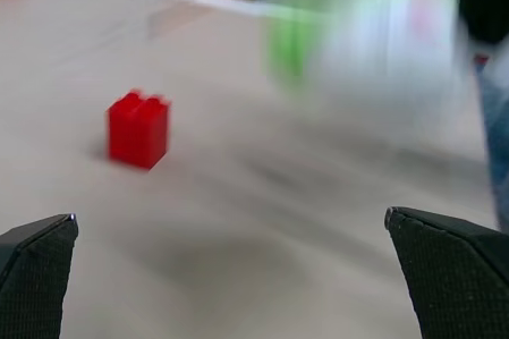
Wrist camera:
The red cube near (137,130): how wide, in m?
0.038 meters

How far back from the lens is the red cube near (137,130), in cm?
27.1 centimeters

